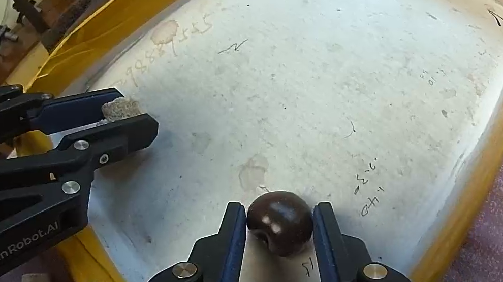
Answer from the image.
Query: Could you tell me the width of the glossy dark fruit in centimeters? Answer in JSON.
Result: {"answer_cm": 2.7}
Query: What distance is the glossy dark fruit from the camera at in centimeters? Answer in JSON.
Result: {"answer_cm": 11.4}
